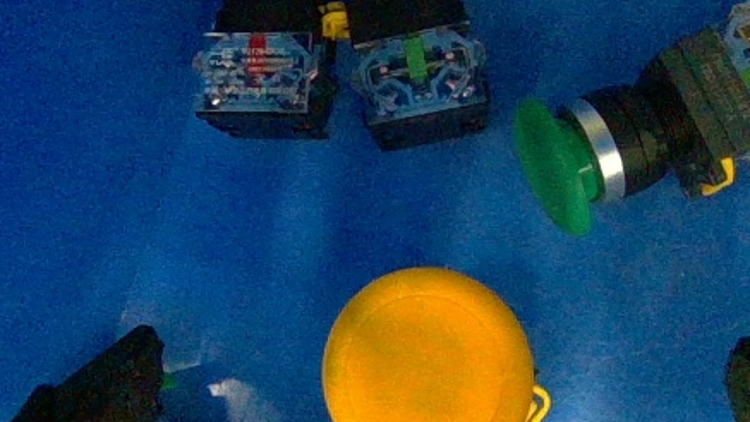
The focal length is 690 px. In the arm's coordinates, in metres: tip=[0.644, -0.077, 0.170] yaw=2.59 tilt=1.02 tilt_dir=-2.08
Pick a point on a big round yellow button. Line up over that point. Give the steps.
Big round yellow button: at (429, 362)
Where the gripper would land: (429, 376)
Error right in the image ~ 0.001 m
Error up in the image ~ 0.003 m
Image right, in the arm's axes = (cos(yaw), sin(yaw)) = (cos(2.59), sin(2.59)) = (-0.852, 0.524)
Image up, in the arm's axes = (-sin(yaw), cos(yaw)) = (-0.524, -0.852)
Move = error right * image right + error up * image up = 0.001 * (-0.852, 0.524) + 0.003 * (-0.524, -0.852) = (-0.002, -0.002) m
Goal = tip + move = (0.644, -0.077) + (-0.002, -0.002) = (0.642, -0.079) m
Distance to move = sqrt((-0.002)**2 + (-0.002)**2) = 0.003 m
Lined up before moving (within 0.02 m)? 0.003 < 0.02, so yes
